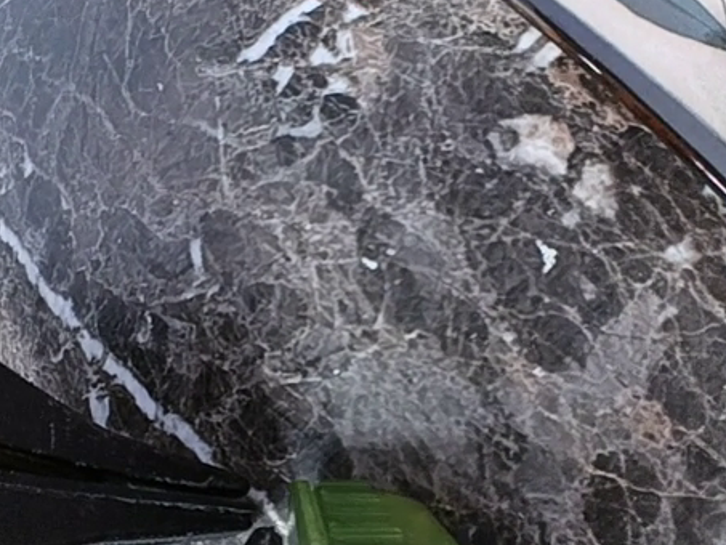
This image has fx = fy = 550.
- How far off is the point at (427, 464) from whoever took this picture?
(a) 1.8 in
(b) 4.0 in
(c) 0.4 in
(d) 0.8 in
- b
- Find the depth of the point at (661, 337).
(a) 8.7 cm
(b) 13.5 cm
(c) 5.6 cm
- a
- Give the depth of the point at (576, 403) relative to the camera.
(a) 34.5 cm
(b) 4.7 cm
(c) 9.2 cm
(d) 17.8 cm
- c
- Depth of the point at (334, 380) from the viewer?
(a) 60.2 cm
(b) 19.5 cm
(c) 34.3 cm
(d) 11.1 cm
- d
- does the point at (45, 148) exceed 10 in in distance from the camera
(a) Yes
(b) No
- b
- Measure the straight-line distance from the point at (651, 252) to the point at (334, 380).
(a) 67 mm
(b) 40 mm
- a
